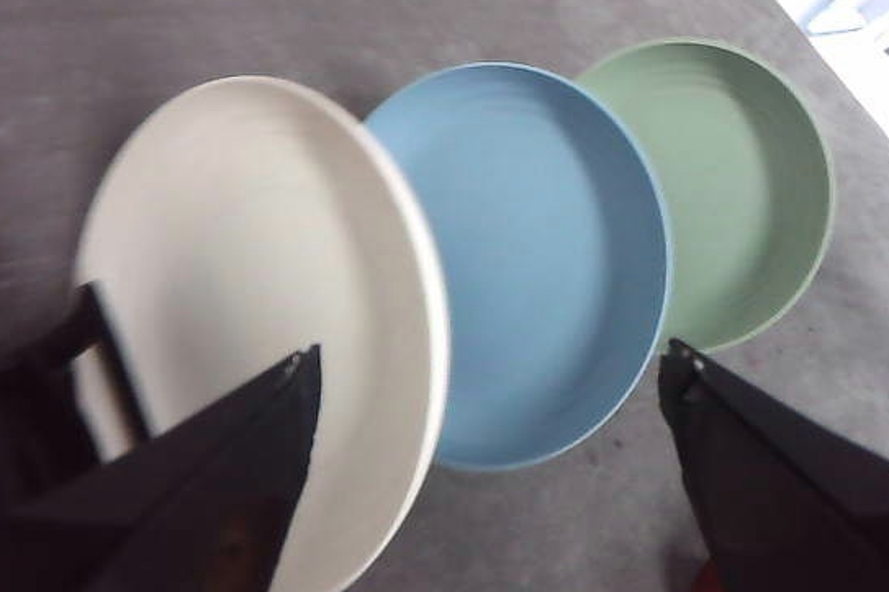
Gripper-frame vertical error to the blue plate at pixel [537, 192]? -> 5.2 cm down
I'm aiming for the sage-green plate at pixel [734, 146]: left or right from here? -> Right
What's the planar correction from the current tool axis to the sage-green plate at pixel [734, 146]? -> 15.2 cm to the right / 5.1 cm down
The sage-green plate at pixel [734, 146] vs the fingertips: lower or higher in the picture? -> Higher
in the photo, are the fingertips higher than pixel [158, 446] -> Yes
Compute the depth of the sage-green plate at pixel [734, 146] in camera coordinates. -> 46.9 cm
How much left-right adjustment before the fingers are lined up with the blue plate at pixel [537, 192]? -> 2.3 cm to the right
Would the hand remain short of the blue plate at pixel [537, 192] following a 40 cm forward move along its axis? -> No
